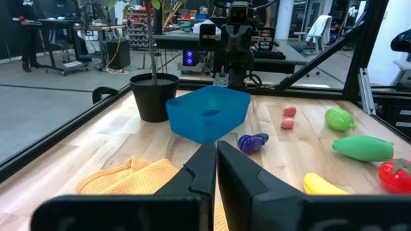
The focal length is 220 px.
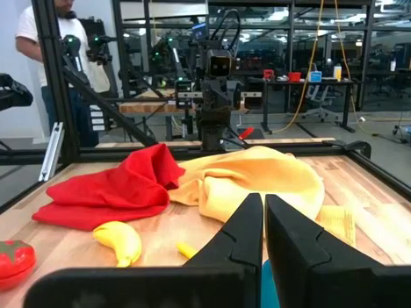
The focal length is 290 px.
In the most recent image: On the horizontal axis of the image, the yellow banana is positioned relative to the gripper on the left.
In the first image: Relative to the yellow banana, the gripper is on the left.
